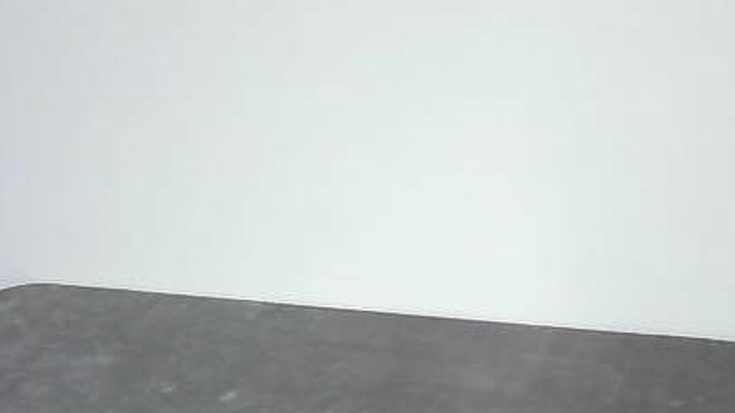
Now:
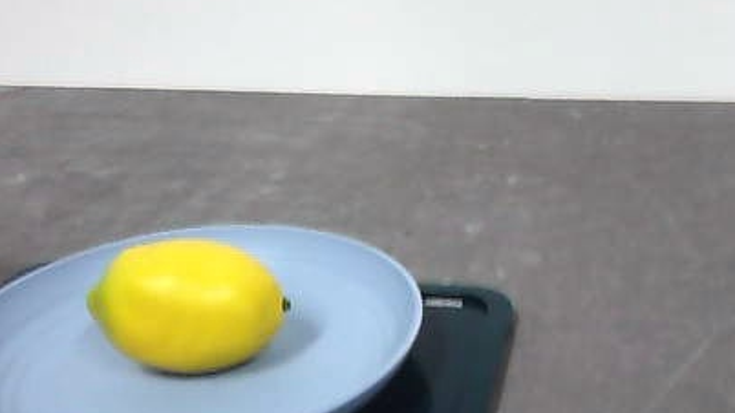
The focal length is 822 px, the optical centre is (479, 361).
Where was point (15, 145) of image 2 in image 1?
[282, 379]
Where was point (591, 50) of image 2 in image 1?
out of view
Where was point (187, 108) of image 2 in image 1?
[414, 339]
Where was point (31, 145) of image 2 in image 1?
[295, 380]
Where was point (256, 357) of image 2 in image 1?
out of view
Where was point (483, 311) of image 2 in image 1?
out of view
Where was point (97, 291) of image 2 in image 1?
out of view
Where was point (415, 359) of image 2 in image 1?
out of view
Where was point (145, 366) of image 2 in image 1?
out of view
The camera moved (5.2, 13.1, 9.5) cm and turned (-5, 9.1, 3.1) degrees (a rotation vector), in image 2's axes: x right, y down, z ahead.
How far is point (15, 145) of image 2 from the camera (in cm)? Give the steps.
Same point in image 1: (282, 379)
Lens distortion: small
Corrected for the turn = (282, 379) rotated by (5, -9.1, -3.1) degrees = (136, 321)
Disparity in y = 321 - 145 = 176 px
Pixels from centre = 321 - 361 = -40 px
Depth = (focal length * move down - pixels from centre * move ahead) / disparity = (822 * 13.1 - (-40) * 9.5) / 176 = (10768.2 - (-380)) / 176 = 11148.2 / 176 = 63.3 cm
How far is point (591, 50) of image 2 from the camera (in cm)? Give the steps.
Same point in image 1: out of view, so can't triangulate
Estimated depth ≈ 70.0 cm
